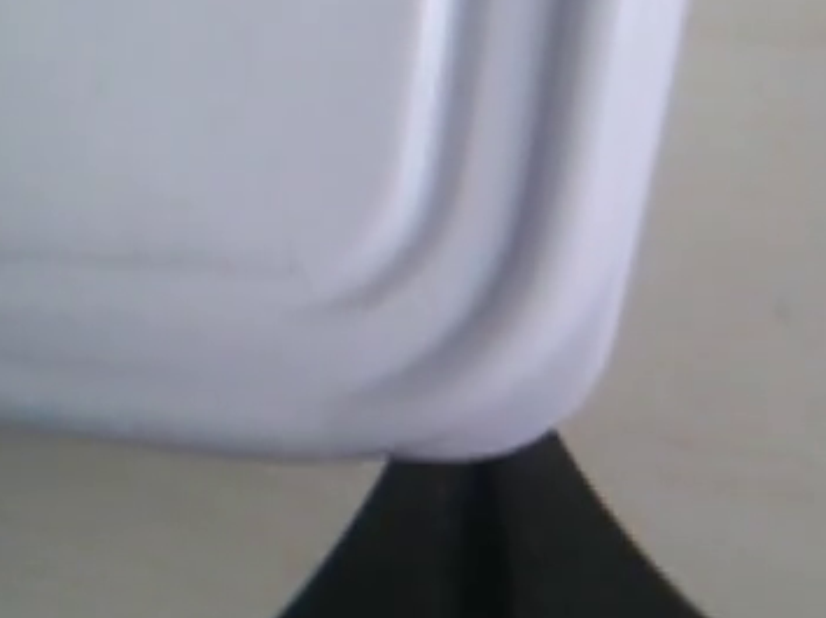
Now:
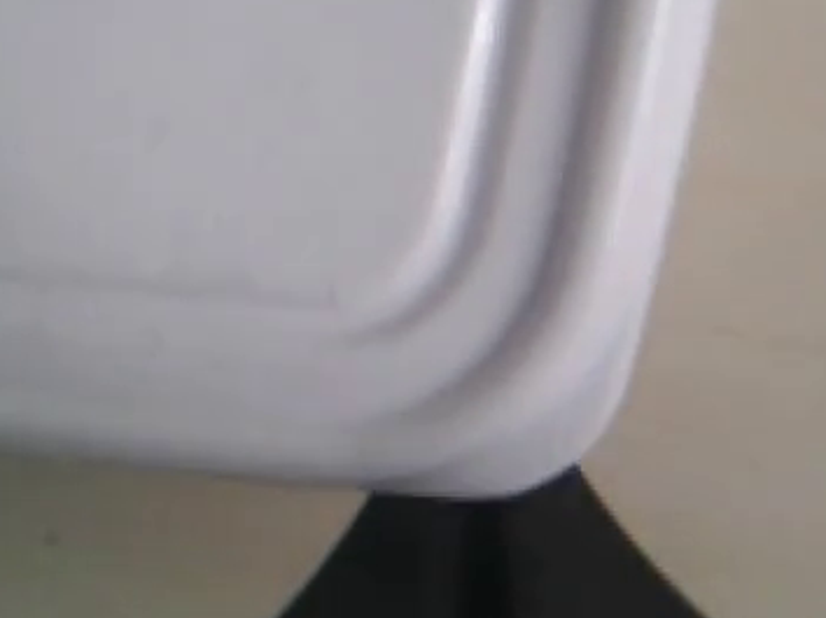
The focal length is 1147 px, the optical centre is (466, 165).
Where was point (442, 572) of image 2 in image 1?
on the gripper
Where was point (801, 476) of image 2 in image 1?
out of view
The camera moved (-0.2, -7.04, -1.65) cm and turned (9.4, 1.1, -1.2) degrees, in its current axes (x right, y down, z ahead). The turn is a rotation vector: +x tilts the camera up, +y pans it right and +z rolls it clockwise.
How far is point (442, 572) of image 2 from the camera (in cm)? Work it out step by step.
Same point in image 1: it moves with the camera, so can't triangulate
Depth by eye ~ 8.4 cm
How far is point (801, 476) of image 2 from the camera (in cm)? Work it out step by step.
Same point in image 1: out of view, so can't triangulate
Depth by eye ~ 15.4 cm
